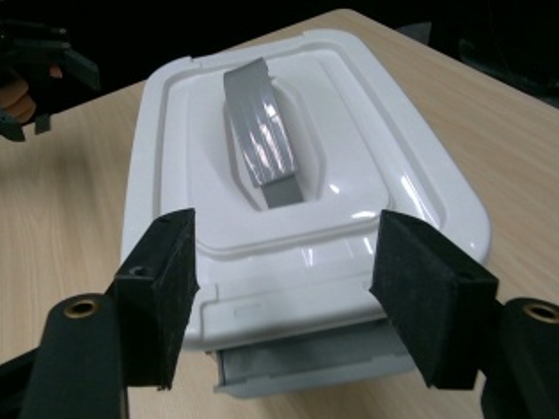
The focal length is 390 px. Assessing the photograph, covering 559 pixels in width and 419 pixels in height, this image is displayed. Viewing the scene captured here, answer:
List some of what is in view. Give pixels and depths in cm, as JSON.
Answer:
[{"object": "lid", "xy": [165, 157], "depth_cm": 24.0}, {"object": "grey end latch", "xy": [306, 361], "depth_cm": 16.4}]

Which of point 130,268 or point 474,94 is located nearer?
point 130,268

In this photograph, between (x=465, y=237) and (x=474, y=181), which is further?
(x=474, y=181)

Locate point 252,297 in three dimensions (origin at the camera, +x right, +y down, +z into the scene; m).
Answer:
(-0.012, 0.037, 0.162)

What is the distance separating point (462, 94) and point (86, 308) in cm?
48.6

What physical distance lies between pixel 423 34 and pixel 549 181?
159.2 cm

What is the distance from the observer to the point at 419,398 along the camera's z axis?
0.250 m

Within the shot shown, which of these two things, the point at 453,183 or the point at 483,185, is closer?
the point at 453,183

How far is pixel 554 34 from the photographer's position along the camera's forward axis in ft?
4.623

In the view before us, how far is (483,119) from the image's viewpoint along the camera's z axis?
42.5cm

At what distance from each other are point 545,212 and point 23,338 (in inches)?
17.60

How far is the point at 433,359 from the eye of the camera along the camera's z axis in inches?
3.11

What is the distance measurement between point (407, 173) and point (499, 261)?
161mm

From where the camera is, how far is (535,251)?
314 mm

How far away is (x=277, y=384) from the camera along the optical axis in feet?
0.516

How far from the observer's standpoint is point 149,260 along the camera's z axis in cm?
7.5

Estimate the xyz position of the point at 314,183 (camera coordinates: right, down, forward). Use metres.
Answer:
(0.018, -0.013, 0.202)

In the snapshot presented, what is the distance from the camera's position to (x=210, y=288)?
0.543 feet
